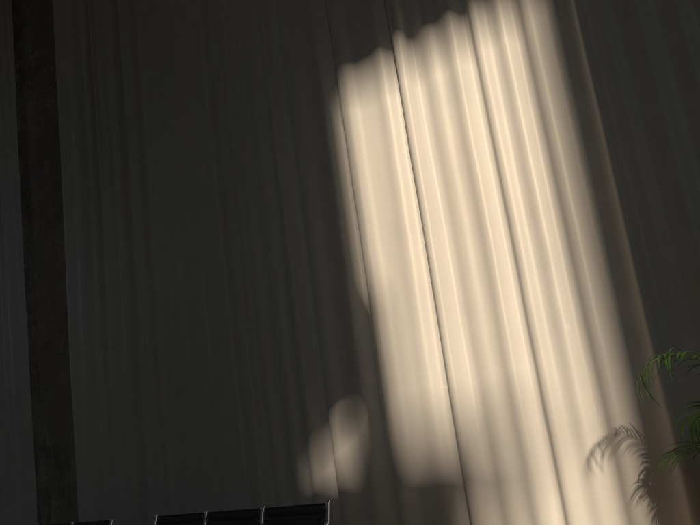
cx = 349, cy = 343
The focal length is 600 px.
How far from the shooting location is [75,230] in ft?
23.9

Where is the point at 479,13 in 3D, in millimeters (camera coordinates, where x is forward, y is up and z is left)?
(4608, 2534, -994)

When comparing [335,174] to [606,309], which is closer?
[606,309]

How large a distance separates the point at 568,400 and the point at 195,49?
5.19m

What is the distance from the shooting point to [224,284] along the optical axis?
5.78m

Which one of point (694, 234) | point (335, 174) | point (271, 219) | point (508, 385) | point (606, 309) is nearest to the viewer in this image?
point (694, 234)

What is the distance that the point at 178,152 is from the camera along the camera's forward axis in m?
6.34

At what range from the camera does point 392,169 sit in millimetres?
4922

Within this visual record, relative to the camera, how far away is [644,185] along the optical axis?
3902 millimetres

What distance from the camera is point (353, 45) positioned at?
524 cm

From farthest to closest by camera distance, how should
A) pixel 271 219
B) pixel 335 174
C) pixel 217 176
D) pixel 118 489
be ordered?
pixel 118 489, pixel 217 176, pixel 271 219, pixel 335 174

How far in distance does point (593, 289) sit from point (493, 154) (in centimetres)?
130

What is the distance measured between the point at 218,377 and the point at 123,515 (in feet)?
6.67

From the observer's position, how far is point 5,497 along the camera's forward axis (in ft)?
25.3

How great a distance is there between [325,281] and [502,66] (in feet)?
7.11

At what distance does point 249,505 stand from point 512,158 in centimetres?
367

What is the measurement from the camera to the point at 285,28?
18.5ft

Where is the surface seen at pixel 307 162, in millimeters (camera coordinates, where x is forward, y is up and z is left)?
(5392, 1628, 377)

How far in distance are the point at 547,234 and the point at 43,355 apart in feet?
21.2

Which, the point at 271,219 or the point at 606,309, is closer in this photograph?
the point at 606,309

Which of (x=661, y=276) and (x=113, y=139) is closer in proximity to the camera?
(x=661, y=276)

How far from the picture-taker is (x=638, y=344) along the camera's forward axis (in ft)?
12.7

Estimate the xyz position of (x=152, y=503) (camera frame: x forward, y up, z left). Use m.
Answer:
(6.29, -1.67, 2.06)
